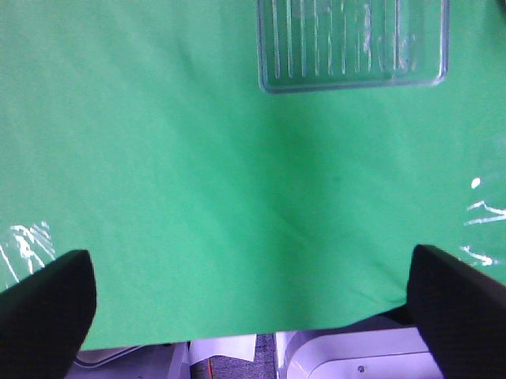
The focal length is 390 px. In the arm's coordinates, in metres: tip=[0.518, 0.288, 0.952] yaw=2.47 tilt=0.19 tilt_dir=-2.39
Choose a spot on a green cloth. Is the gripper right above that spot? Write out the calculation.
Green cloth: at (232, 208)
Where the gripper would land: (239, 164)
Gap right in the image ≈ -0.005 m
Gap up in the image ≈ -0.040 m
Image right, in the arm's axes = (cos(yaw), sin(yaw)) = (cos(2.47), sin(2.47)) = (-0.783, 0.622)
Image up, in the arm's axes = (-sin(yaw), cos(yaw)) = (-0.622, -0.783)
Move = gap right × image right + gap up × image up = -0.005 × (-0.783, 0.622) + (-0.040) × (-0.622, -0.783) = (0.029, 0.028) m
Target = tip + move = (0.518, 0.288) + (0.029, 0.028) = (0.547, 0.316) m
Distance to move = √(0.029² + 0.028²) = 0.040 m
Lined up (within 0.02 m)? 0.040 ≥ 0.02, so no
